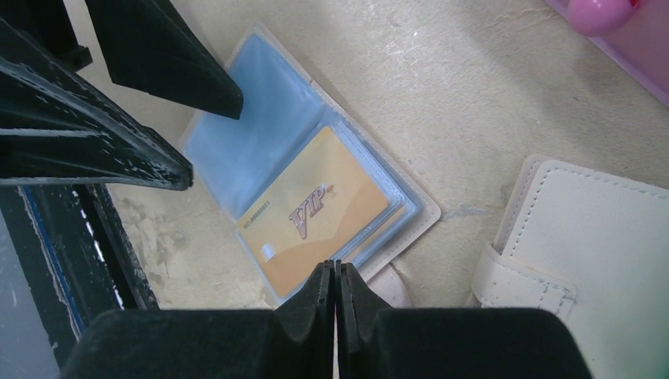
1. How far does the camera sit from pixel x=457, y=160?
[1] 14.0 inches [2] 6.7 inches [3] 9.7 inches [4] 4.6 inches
2
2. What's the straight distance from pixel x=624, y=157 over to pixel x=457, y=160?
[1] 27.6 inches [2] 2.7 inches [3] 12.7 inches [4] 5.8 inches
2
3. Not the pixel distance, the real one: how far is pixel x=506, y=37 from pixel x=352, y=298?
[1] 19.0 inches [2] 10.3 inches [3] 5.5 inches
3
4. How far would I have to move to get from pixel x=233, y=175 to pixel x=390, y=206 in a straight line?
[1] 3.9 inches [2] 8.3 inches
1
